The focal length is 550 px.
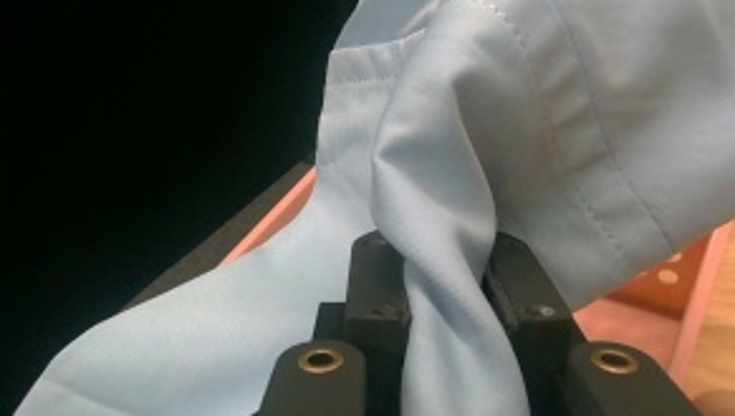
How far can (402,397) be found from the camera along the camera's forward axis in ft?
0.238

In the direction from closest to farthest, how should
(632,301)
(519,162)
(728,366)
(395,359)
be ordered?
(395,359) < (519,162) < (728,366) < (632,301)

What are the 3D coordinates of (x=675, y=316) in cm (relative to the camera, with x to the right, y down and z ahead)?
(15.6, 5.5, 26.8)

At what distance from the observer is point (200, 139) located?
0.976 m

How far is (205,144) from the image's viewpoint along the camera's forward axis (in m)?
0.983

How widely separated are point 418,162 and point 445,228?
12 mm

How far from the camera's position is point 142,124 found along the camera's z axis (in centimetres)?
88.6

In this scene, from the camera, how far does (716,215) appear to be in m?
0.091

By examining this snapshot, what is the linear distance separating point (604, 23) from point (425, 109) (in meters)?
0.034

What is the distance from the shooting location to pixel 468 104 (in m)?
0.088

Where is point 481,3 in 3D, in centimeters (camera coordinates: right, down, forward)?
(1.9, -3.3, 9.1)

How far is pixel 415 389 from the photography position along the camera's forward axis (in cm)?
7.1

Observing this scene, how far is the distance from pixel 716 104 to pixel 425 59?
0.050 meters

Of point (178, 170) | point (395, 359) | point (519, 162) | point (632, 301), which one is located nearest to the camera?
point (395, 359)

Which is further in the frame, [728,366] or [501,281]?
[728,366]

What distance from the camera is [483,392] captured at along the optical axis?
6.9cm

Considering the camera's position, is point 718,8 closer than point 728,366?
Yes

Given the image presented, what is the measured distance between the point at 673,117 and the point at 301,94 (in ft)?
3.587

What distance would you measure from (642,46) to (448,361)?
0.062 m

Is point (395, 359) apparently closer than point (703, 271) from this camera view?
Yes

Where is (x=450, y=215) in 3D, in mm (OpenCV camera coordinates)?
(13, 1, 86)

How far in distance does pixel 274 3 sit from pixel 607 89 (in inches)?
41.60

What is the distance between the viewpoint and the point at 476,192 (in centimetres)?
8.8
